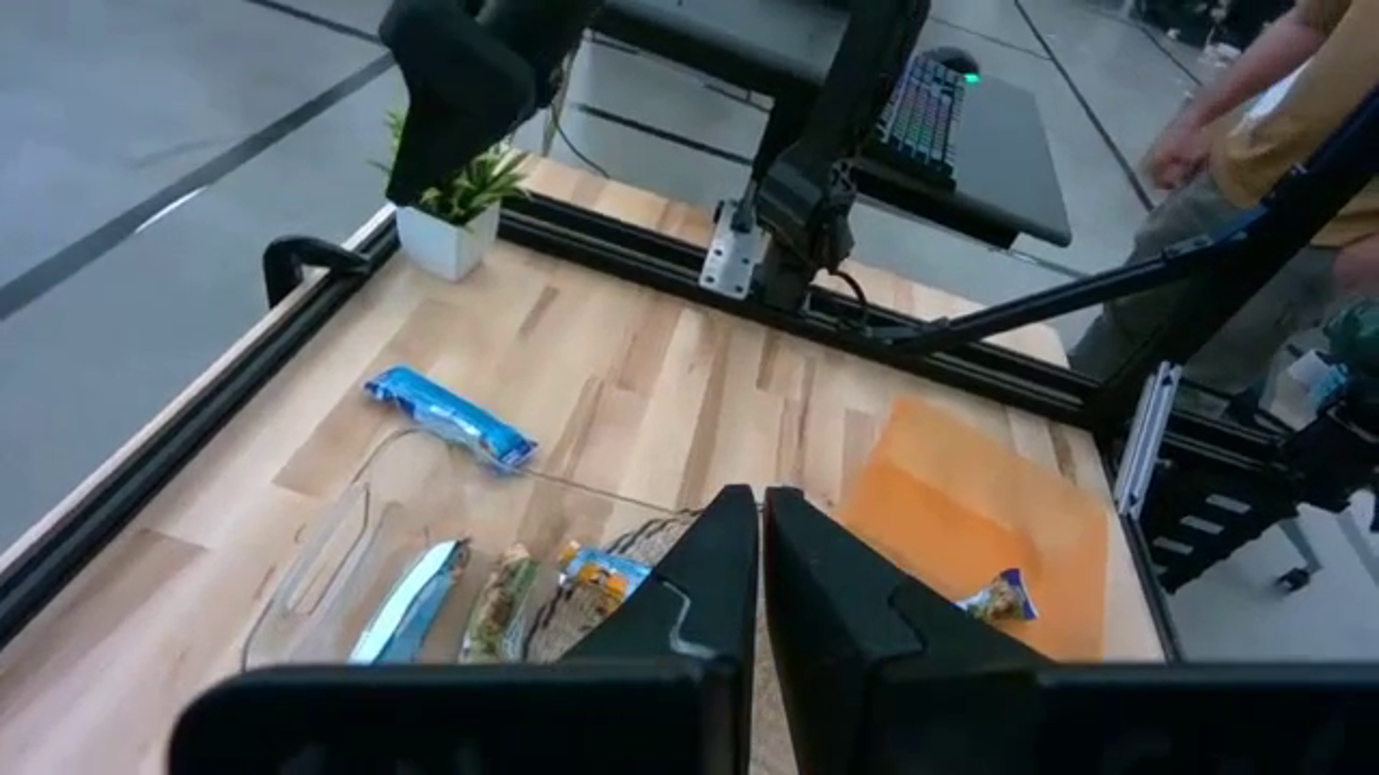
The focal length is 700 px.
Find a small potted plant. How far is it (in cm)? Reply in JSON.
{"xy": [447, 224], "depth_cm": 58.6}
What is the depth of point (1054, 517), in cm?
57.9
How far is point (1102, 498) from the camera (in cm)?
65.8
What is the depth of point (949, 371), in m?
0.712
